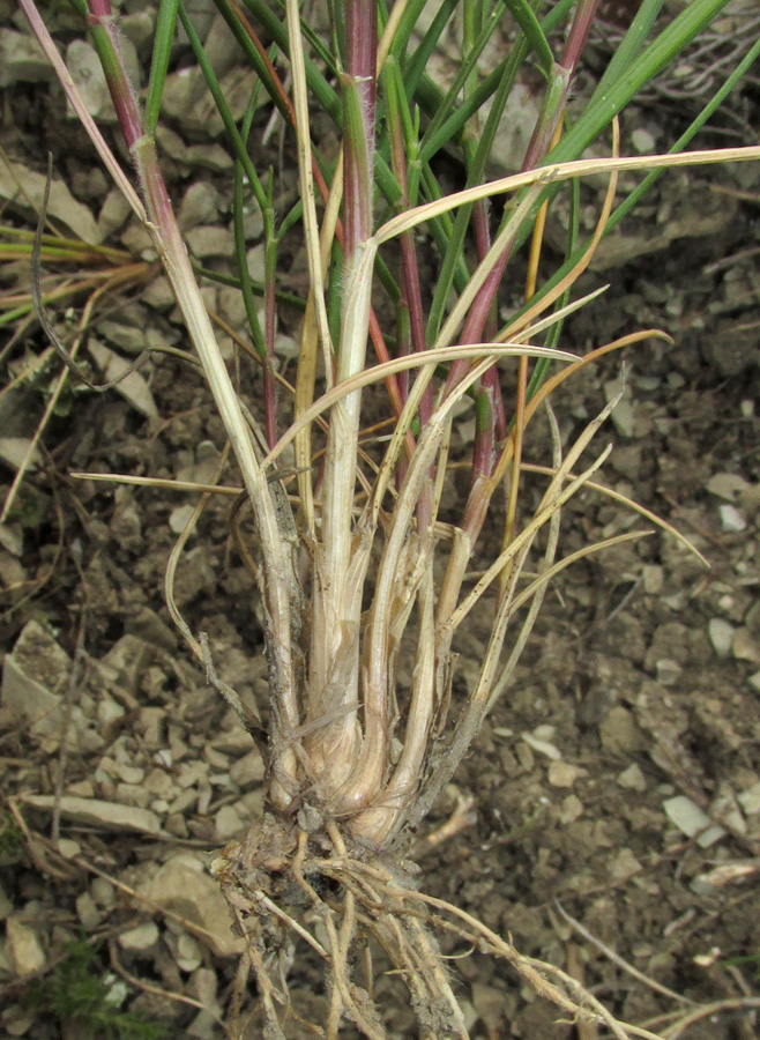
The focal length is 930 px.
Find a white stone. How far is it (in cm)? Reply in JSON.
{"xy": [99, 814], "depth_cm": 16.6}
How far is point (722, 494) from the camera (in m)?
0.186
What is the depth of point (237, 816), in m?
0.171
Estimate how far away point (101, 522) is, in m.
0.179
